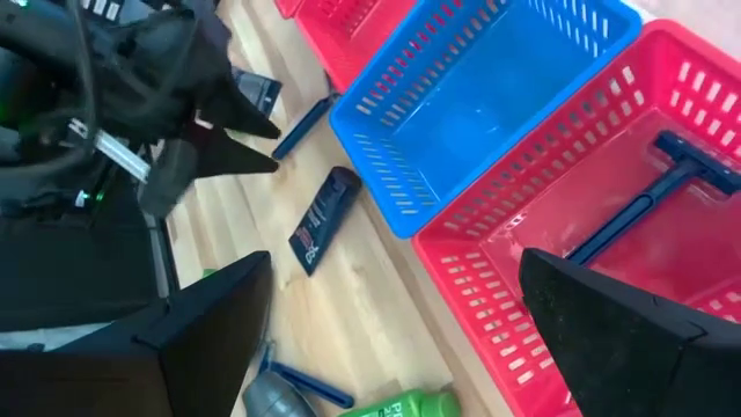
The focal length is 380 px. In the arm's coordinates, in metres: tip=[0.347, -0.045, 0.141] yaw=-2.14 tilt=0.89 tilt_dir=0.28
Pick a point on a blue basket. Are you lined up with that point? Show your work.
Blue basket: pixel (463, 104)
Spot straight below the gripper: (557, 272)
Error right in the picture ≈ -0.051 m
Error up in the picture ≈ 0.116 m
Picture right, in the arm's axes = (cos(yaw), sin(yaw)) = (cos(-2.14), sin(-2.14)) = (-0.539, -0.842)
Picture up, in the arm's axes = (-sin(yaw), cos(yaw)) = (0.842, -0.539)
Move = error right × picture right + error up × picture up = -0.051 × (-0.539, -0.842) + 0.116 × (0.842, -0.539) = (0.125, -0.020) m
New position = tip + move = (0.347, -0.045) + (0.125, -0.020) = (0.472, -0.065) m
Distance to move = √(0.125² + (-0.020)²) = 0.127 m
Lined up (within 0.02 m)? 0.127 ≥ 0.02, so no
